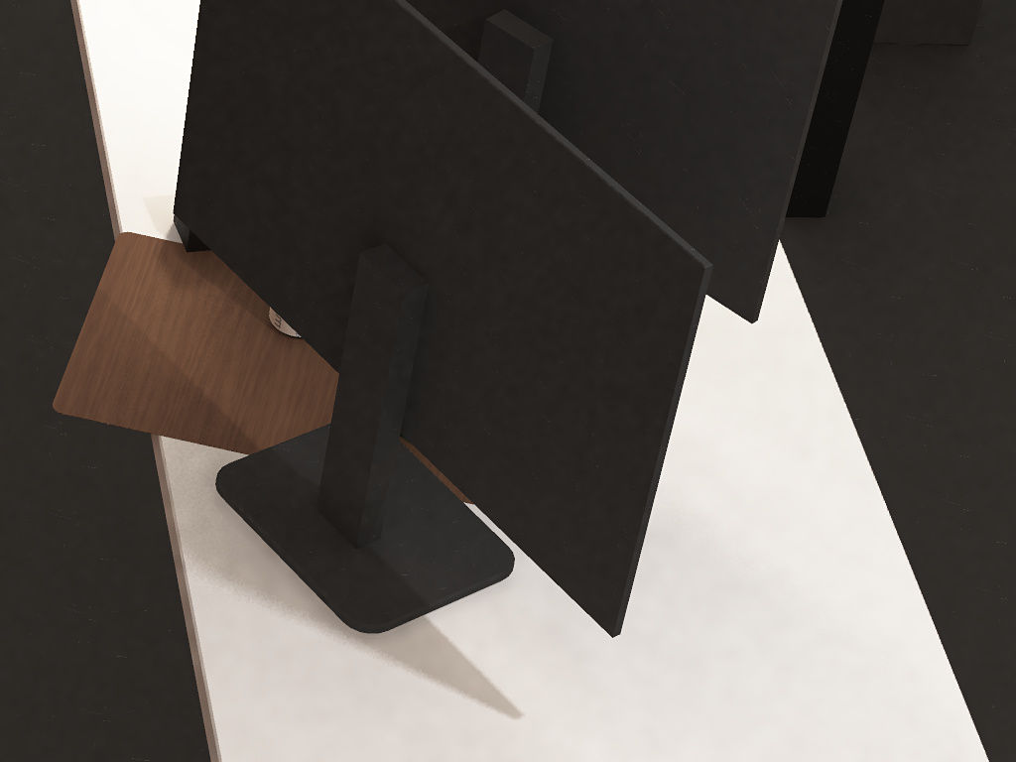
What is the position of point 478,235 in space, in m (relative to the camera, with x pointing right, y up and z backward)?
(-0.022, 0.109, -2.700)

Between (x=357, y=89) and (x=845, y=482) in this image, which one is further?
(x=845, y=482)

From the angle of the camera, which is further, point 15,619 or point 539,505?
point 15,619

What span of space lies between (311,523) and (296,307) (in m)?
0.18

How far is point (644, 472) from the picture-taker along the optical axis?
2.63 metres

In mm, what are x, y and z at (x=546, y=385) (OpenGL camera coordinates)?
(29, -3, -2692)

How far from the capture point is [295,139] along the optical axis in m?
2.86

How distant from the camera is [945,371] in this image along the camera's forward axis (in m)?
4.50

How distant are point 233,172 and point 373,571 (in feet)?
1.14

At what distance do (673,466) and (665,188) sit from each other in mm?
241

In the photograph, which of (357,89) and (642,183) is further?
(642,183)

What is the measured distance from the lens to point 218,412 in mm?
3043

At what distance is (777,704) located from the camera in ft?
9.45

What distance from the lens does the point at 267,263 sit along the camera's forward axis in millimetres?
2946

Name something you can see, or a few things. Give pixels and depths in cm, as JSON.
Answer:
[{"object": "monitor", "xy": [435, 311], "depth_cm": 277.7}]

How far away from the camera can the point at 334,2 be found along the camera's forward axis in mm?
2752

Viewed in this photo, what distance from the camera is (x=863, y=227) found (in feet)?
15.43

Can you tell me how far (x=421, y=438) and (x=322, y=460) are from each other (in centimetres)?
17.8
